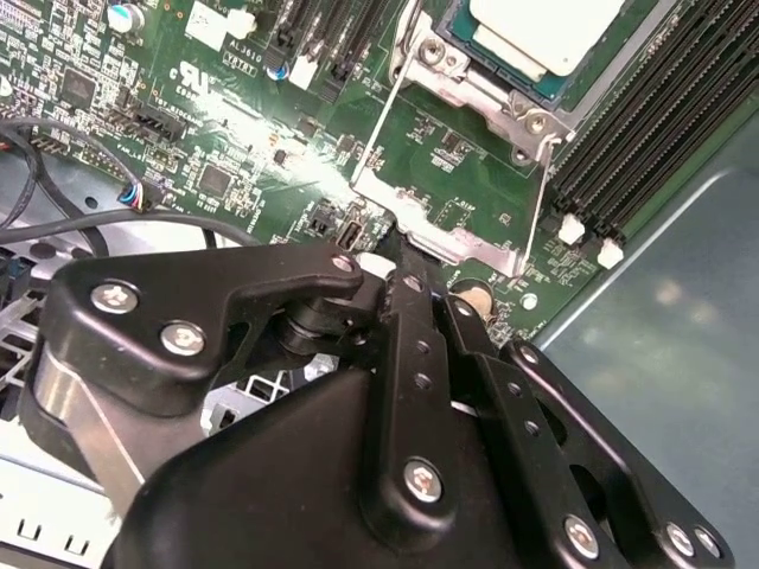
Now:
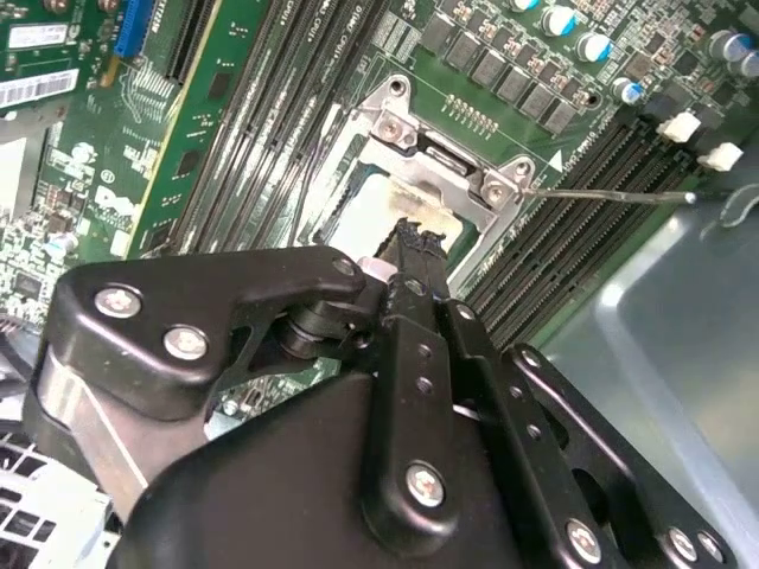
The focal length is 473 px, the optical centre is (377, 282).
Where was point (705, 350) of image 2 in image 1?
out of view
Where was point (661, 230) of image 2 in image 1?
out of view
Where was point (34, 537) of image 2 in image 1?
hidden
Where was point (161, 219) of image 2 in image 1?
out of view
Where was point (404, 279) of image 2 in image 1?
moved
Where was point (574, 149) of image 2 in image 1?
out of view
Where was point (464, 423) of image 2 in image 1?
on the gripper
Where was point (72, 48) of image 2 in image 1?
out of view
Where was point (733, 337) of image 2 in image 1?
out of view
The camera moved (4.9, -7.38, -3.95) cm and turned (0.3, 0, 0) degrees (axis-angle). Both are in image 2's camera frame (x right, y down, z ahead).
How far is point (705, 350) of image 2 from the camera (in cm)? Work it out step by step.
Match in image 1: out of view, so can't triangulate
Depth ≈ 15.2 cm
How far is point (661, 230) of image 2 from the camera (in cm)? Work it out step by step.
Match in image 1: out of view, so can't triangulate
Depth ≈ 18.9 cm
